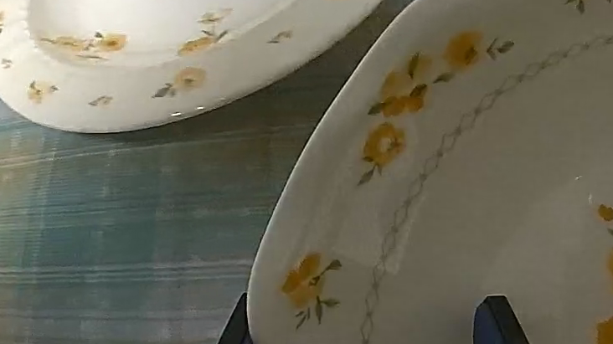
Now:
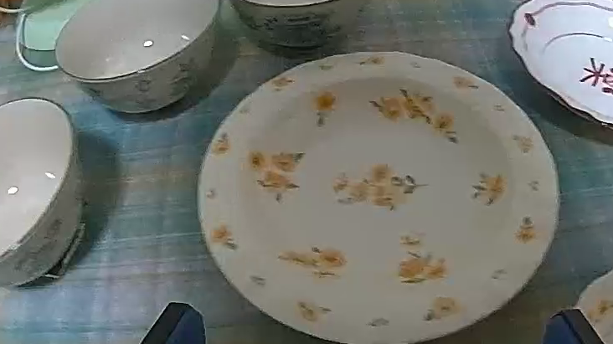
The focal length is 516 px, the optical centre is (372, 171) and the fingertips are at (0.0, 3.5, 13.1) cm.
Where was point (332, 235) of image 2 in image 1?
[124, 19]
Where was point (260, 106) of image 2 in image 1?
out of view
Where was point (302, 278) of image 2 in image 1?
[58, 60]
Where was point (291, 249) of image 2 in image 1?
[67, 34]
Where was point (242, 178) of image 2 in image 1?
out of view
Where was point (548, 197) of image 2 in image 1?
out of view
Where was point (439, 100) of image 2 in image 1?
out of view
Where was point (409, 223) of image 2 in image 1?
out of view
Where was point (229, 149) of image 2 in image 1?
out of view
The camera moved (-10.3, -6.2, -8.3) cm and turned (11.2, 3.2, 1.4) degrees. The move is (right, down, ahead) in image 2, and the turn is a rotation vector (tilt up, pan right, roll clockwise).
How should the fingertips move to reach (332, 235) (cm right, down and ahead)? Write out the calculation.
Same point in image 1: (124, 19)
Lens distortion: too large to triangulate
Estimated depth: about 29.4 cm
Right of the camera = (x - centre x) * depth / focal length = (332 - 372) * 29.4 / 516 = -2.3 cm
Down from the camera = (y - centre y) * depth / focal length = (235 - 171) * 29.4 / 516 = 3.6 cm
Offset = (right, down, depth) - fingertips = (-2.3, 3.6, 29.4) - (0.0, 3.5, 13.1) = (-2.3, 0.1, 16.3) cm
Is that point where the fingertips would close? no
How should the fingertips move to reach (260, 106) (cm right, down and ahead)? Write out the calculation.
Same point in image 1: out of view, so can't triangulate
Estimated depth: about 32.3 cm
Right of the camera: about -7.2 cm
Down from the camera: about -4.2 cm
Offset = (right, down, depth) - fingertips = (-7.2, -4.2, 32.3) - (0.0, 3.5, 13.1) = (-7.2, -7.7, 19.2) cm
Is that point where the fingertips would close? no
